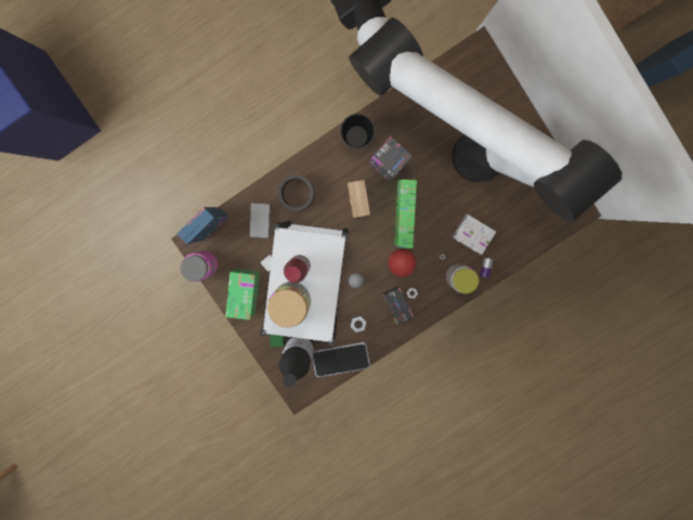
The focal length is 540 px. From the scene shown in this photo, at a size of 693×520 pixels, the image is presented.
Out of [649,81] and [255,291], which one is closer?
[255,291]

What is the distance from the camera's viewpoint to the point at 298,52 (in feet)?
7.27

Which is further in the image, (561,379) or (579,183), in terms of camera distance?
(561,379)

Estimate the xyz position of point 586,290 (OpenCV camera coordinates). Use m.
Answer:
(1.026, 0.132, 2.315)

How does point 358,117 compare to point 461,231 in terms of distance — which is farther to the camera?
point 461,231

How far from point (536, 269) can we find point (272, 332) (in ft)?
4.79

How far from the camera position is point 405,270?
56.07 inches

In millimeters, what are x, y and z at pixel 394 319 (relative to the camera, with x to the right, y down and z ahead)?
(131, 160, 1470)

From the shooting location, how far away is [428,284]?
1.50 meters

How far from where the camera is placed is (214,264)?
4.778 feet

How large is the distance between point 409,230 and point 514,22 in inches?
21.54

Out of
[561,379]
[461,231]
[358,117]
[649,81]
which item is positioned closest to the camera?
[358,117]

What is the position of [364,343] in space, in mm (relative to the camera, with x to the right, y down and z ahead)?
(50, 233, 1505)

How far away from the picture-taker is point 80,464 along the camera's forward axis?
2.39 metres

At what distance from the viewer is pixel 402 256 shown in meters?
1.42

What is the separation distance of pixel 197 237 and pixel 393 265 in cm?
50.8

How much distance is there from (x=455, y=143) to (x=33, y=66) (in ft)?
5.19

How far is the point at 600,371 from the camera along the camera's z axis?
7.709 feet

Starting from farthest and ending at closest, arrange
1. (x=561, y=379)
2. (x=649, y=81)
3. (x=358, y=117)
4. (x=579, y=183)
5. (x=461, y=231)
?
(x=561, y=379) > (x=649, y=81) > (x=461, y=231) > (x=358, y=117) > (x=579, y=183)

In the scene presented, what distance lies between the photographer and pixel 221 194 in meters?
2.27

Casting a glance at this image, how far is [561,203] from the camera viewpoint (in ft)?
3.23

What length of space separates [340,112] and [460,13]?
2.057 feet

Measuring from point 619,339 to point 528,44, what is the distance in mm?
1554
